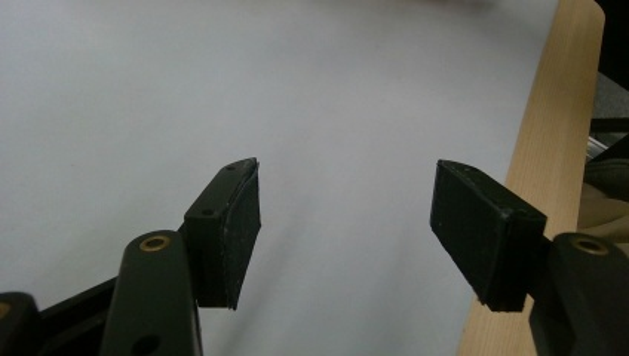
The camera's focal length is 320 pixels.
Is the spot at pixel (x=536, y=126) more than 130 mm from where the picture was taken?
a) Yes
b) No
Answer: a)
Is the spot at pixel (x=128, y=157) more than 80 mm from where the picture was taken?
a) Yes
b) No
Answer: a)
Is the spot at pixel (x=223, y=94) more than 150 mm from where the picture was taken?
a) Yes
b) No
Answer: a)
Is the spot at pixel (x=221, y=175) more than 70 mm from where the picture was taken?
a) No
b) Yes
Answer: b)
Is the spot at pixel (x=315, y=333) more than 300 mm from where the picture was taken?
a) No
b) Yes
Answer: a)
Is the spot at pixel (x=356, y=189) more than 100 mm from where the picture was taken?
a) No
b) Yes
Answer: b)
